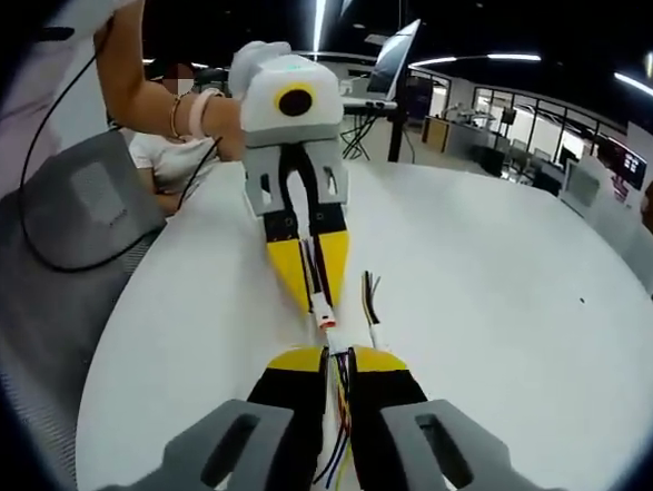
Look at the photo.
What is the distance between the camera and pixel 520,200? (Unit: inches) Approximately 18.2in.
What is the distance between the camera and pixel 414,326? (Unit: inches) Approximately 7.0in.
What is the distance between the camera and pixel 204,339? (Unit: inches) Approximately 6.2in.
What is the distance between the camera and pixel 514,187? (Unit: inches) Approximately 22.0in.
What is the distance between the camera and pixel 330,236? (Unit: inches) Approximately 6.2in.
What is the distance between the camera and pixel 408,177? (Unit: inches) Approximately 18.8in.
